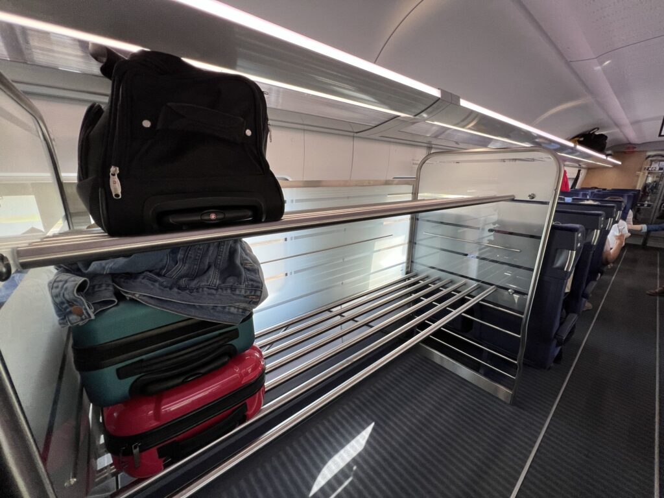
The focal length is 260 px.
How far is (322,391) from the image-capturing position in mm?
2078

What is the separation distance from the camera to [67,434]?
73 centimetres

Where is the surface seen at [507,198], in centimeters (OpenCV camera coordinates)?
(115, -33, 170)

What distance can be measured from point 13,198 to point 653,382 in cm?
422

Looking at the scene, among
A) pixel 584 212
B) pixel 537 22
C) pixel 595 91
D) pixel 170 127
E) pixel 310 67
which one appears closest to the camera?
pixel 170 127

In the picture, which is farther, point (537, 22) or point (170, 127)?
point (537, 22)

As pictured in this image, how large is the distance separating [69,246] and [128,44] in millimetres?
904

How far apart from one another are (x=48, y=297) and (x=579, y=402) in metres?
3.28

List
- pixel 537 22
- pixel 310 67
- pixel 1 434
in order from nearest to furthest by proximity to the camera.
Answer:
pixel 1 434 → pixel 310 67 → pixel 537 22

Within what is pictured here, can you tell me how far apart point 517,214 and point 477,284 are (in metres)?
0.65

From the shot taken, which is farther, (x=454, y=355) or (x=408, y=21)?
(x=454, y=355)

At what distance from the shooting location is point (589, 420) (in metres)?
1.87

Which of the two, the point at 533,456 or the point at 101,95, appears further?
the point at 533,456

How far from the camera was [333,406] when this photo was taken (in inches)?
76.2

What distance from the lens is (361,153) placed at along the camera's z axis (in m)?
2.58

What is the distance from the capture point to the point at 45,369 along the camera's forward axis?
707mm

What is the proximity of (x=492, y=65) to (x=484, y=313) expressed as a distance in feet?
6.72

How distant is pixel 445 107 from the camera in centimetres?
185

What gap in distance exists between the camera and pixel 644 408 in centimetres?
198

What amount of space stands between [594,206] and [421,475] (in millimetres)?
3163

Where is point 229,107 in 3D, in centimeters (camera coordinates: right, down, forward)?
(-28, -38, 70)

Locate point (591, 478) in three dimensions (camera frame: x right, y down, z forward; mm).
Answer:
(1495, 1324, 1500)

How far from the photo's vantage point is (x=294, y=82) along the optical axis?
125 cm
